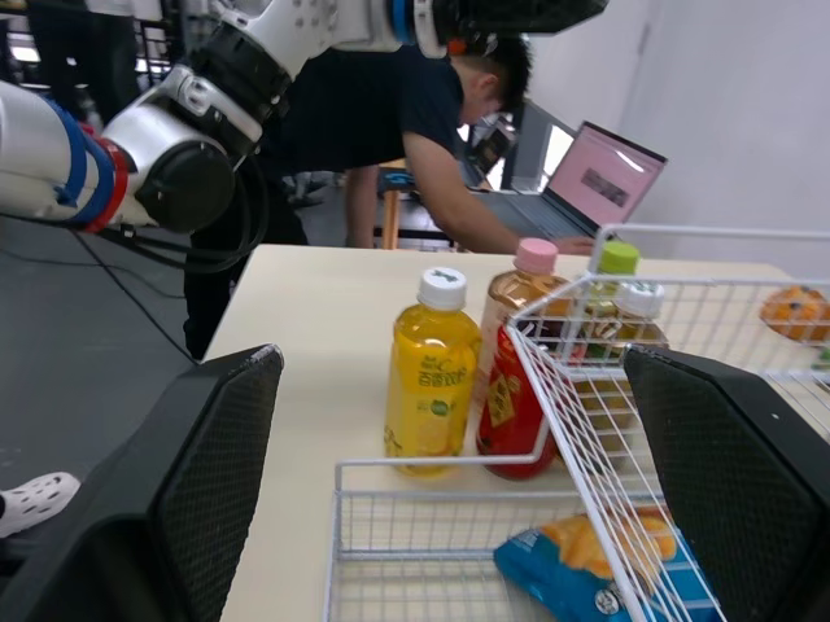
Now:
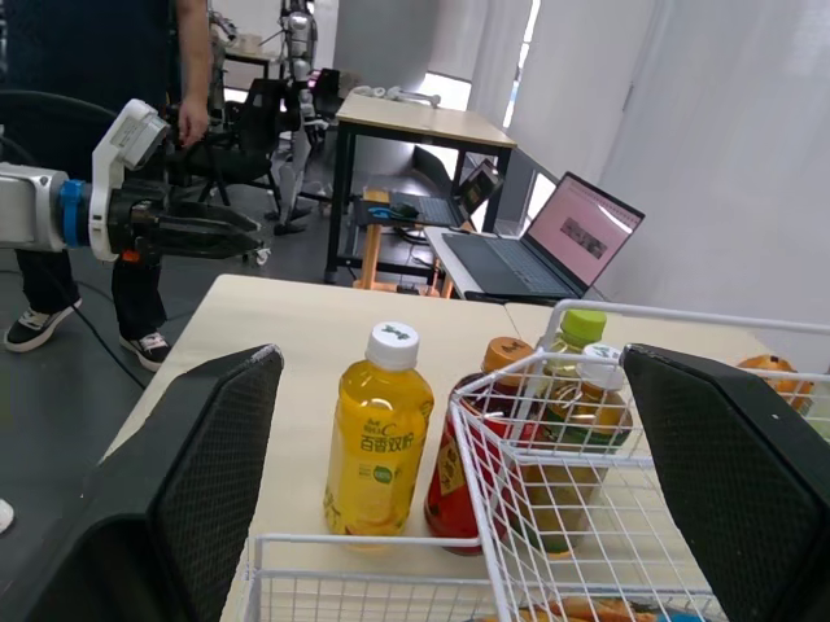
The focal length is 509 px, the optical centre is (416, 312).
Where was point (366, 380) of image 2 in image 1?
[419, 323]
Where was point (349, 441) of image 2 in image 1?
[407, 379]
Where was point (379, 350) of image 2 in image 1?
[431, 293]
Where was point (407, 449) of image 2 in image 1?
[461, 383]
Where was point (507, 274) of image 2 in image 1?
[531, 229]
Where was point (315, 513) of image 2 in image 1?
[377, 449]
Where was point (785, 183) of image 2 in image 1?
[812, 113]
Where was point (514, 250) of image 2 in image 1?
[535, 206]
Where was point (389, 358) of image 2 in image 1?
[441, 299]
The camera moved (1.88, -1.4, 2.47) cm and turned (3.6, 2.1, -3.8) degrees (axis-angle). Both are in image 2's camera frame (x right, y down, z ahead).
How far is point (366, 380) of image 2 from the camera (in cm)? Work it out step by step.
In image 1: (419, 323)
Lens distortion: small
Corrected for the turn = (419, 323) rotated by (-3.6, -2.1, 3.8) degrees = (399, 355)
Disparity in x = 399 - 366 = 33 px
Pixels from centre = 399 - 416 = -17 px
Depth = (focal length * move right - pixels from centre * move ahead) / disparity = (509 * 1.88 - (-17) * 2.47) / 33 = (956.92 - (-41.99)) / 33 = 998.91 / 33 = 30.3 cm
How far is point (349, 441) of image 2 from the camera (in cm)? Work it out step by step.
In image 1: (407, 379)
Lens distortion: small
Corrected for the turn = (407, 379) rotated by (-3.6, -2.1, 3.8) degrees = (383, 411)
Disparity in x = 383 - 349 = 34 px
Pixels from centre = 383 - 416 = -33 px
Depth = (focal length * move right - pixels from centre * move ahead) / disparity = (509 * 1.88 - (-33) * 2.47) / 34 = (956.92 - (-81.51)) / 34 = 1038.43 / 34 = 30.5 cm
